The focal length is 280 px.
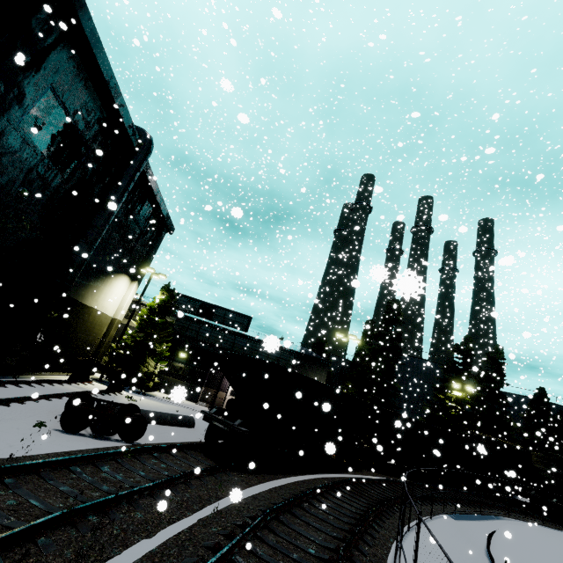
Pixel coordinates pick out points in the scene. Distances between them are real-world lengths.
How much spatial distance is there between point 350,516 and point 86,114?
22.2 meters

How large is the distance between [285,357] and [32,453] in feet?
79.0

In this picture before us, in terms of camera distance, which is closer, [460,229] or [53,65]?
[460,229]

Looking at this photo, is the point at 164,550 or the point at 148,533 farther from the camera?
the point at 148,533

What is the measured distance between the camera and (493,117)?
7.63 m

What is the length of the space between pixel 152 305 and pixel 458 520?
26.5 m

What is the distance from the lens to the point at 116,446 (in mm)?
10023

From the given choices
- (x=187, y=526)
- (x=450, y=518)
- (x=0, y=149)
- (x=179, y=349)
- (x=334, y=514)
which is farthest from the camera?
(x=179, y=349)

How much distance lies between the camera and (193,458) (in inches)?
432

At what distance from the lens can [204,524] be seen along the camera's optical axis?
22.2 feet

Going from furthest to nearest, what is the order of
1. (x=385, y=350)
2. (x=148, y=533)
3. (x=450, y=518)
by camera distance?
(x=385, y=350) → (x=450, y=518) → (x=148, y=533)

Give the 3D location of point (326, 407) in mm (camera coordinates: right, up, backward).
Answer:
(625, -1741, -3883)

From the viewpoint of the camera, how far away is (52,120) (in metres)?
13.5

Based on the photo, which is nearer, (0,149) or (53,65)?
(0,149)

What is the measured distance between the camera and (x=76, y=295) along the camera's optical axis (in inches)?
761

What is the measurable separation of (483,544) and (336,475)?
711 cm

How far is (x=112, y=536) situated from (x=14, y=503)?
1931 millimetres

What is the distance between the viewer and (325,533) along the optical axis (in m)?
8.12

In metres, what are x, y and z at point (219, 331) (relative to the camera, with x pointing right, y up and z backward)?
(-6.61, -5.30, -30.02)

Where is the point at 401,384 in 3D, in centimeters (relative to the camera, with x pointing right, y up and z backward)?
(1721, -1481, -4034)

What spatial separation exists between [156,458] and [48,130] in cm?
1542

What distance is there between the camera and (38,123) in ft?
42.1

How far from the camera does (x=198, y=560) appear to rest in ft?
16.8
